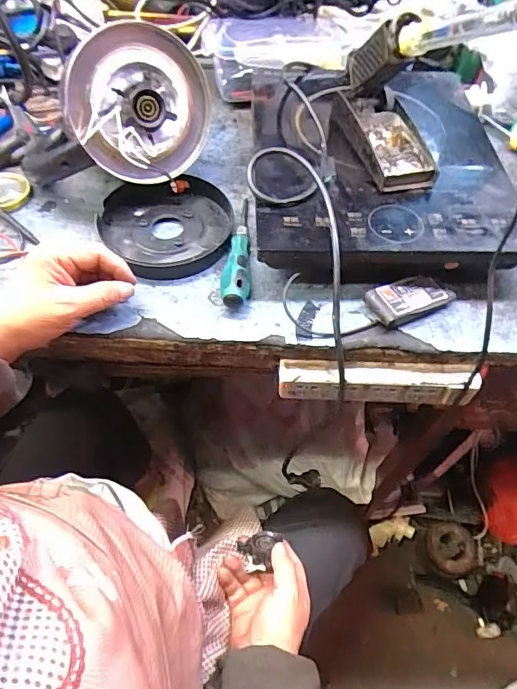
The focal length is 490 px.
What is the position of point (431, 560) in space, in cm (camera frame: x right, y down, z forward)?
(39.8, 49.8, 112.1)

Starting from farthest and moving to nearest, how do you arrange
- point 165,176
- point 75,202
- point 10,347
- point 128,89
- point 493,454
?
point 493,454 → point 75,202 → point 165,176 → point 128,89 → point 10,347

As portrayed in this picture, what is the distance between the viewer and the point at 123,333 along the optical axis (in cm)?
51.0

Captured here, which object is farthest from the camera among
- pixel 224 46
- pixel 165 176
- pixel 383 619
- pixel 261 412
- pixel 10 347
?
pixel 383 619

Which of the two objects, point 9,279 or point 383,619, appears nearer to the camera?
point 9,279

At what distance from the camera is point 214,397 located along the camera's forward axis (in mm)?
1051

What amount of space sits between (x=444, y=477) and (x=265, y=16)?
0.99 meters

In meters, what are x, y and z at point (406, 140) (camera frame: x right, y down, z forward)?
(0.180, -0.248, 0.593)

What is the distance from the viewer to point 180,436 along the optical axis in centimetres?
115.6

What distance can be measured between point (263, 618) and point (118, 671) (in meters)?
0.28

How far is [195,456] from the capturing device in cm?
114.0

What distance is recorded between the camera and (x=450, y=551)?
3.637 feet

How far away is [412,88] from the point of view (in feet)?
2.26

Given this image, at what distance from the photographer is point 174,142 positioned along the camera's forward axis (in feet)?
1.86

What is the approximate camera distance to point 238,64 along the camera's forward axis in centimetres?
70.8

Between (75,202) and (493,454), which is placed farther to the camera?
(493,454)

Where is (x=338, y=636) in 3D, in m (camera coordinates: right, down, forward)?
(0.177, 0.643, 1.074)

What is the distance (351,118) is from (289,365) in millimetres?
311

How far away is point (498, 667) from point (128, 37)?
1.31m

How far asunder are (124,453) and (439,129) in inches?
30.63

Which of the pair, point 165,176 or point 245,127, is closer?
point 165,176

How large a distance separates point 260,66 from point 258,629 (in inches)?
28.52

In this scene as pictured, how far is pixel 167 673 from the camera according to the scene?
0.40m
